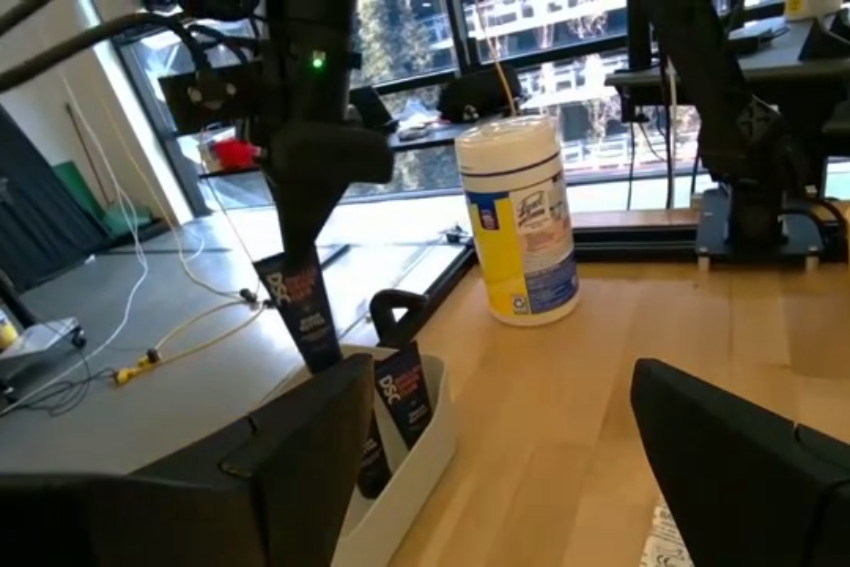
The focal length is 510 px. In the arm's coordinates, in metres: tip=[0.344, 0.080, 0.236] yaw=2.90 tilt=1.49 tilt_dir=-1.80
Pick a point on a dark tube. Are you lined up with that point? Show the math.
Dark tube: at (306, 309)
Going straight down, the gripper lands: below the image
Offset right in the image ~ -0.140 m
Offset up in the image ~ 0.246 m
Image right, in the arm's axes = (cos(yaw), sin(yaw)) = (cos(2.90), sin(2.90)) = (-0.971, 0.239)
Image up, in the arm's axes = (-sin(yaw), cos(yaw)) = (-0.239, -0.971)
Move = offset right * image right + offset up * image up = -0.140 * (-0.971, 0.239) + 0.246 * (-0.239, -0.971) = (0.077, -0.272) m
New position = tip + move = (0.344, 0.080) + (0.077, -0.272) = (0.421, -0.192) m
Length of the move = sqrt(0.077**2 + (-0.272)**2) = 0.283 m
Lined up (within 0.02 m)? 0.283 >= 0.02, so no
